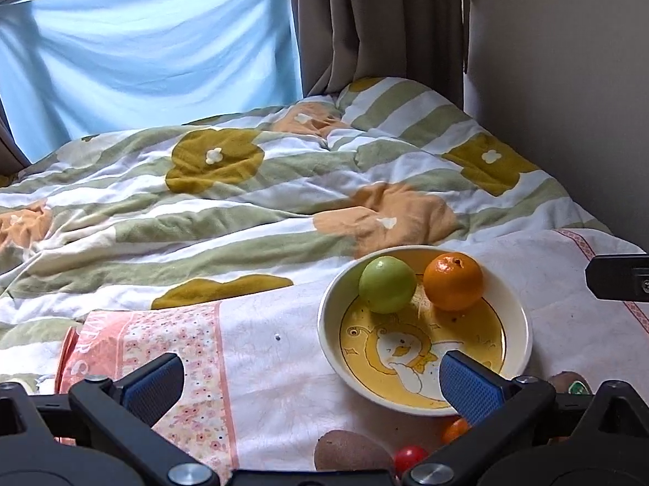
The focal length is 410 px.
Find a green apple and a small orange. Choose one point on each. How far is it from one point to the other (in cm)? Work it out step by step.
Green apple: pixel (386, 285), depth: about 38.1 cm
Small orange: pixel (453, 277), depth: about 37.5 cm
Gap across the image: about 6.6 cm
Depth gap = 38.1 - 37.5 = 0.6 cm
Straight-line distance = sqrt(gap across the image^2 + depth gap^2) = sqrt(6.6^2 + 0.6^2) = 6.6 cm
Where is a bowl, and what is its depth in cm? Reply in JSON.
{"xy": [386, 357], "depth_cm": 36.9}
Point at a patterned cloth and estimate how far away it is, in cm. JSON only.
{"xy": [270, 198], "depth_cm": 89.4}
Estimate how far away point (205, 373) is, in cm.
37.6
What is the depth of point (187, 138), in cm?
106.2
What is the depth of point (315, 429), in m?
0.33
